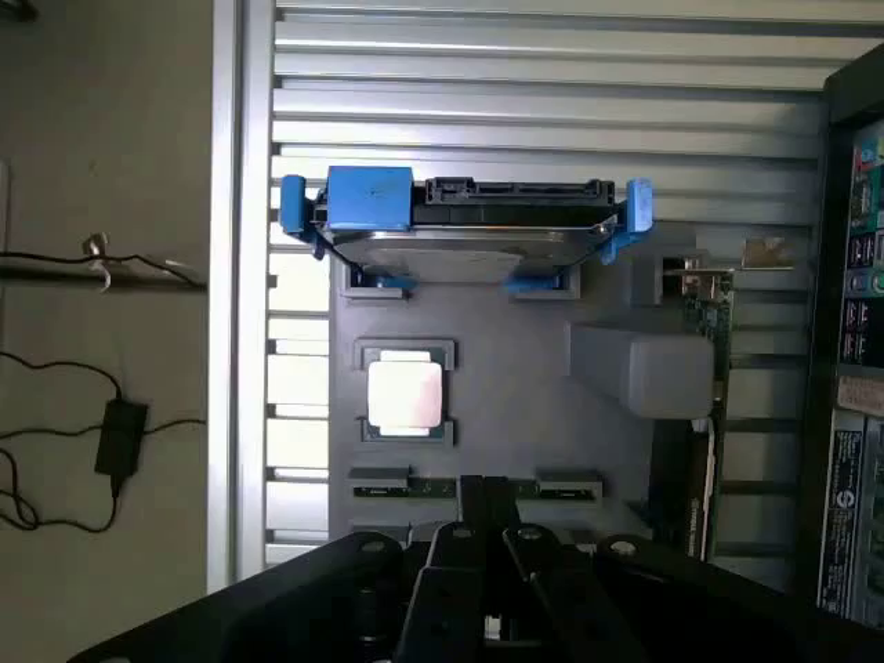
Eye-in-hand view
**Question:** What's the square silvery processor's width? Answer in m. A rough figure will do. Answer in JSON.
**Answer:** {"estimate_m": 0.04}

